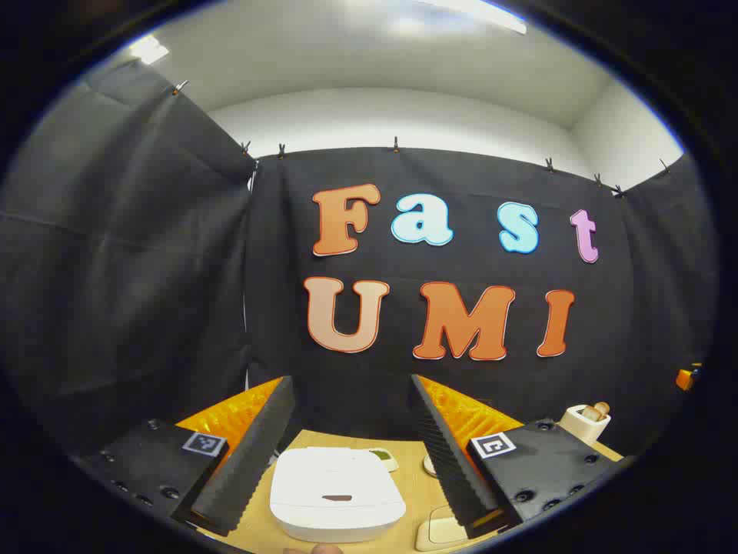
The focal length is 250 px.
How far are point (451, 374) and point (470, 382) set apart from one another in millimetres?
85

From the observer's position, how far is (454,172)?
0.864 metres

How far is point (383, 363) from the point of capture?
0.843 metres

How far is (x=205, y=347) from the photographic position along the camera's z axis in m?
0.701

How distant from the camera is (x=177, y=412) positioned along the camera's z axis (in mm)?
491

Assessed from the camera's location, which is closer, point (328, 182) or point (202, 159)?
point (202, 159)

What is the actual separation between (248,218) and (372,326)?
74.3 cm

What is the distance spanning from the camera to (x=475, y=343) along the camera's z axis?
0.788 metres

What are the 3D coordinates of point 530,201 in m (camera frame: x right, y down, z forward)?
(0.656, -0.342, 0.789)

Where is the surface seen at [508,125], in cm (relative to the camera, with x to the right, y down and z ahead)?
(74.3, -88.4, 88.0)

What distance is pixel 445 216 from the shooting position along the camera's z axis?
85.3cm

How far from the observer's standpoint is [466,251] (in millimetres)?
825

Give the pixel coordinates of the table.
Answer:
(408,469)

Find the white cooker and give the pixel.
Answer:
(337,492)

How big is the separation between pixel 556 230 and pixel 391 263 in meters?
0.695

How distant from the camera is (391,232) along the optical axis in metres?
0.888

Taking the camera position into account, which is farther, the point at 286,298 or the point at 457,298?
the point at 286,298

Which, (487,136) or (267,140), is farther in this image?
(267,140)

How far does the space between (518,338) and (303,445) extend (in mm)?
886
